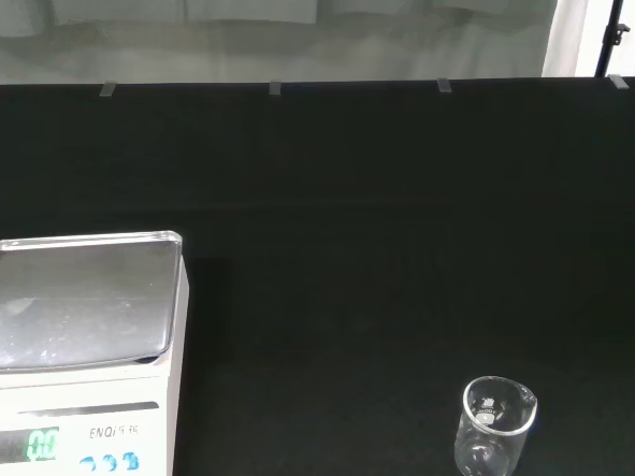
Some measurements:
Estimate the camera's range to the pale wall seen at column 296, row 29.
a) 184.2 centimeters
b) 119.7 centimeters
b
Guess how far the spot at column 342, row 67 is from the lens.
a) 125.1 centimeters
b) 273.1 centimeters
a
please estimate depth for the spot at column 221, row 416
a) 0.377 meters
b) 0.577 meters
b
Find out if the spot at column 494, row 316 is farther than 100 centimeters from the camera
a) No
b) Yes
a
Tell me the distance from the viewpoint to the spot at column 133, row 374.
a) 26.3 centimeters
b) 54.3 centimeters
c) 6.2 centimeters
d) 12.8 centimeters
b
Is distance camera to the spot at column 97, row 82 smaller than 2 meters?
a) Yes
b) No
a
